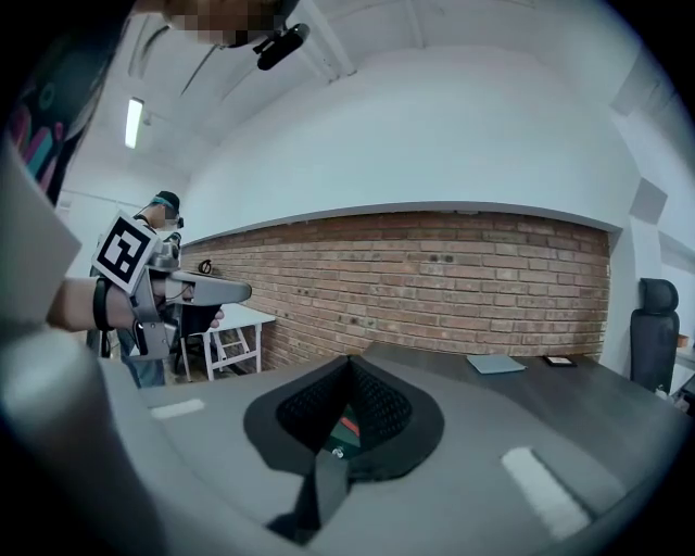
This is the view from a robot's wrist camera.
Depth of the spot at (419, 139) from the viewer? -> approx. 61.3 centimeters
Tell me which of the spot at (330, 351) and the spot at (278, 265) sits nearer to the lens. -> the spot at (330, 351)
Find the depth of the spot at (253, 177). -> approx. 115.4 centimeters
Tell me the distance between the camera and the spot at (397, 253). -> approx. 77.4 centimeters
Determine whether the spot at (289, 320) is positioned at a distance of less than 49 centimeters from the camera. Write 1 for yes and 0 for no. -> 0
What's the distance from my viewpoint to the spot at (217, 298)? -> approx. 16.4 centimeters
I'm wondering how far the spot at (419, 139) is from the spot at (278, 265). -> approx. 113.9 centimeters
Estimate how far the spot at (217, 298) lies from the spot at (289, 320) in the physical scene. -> approx. 95.4 centimeters
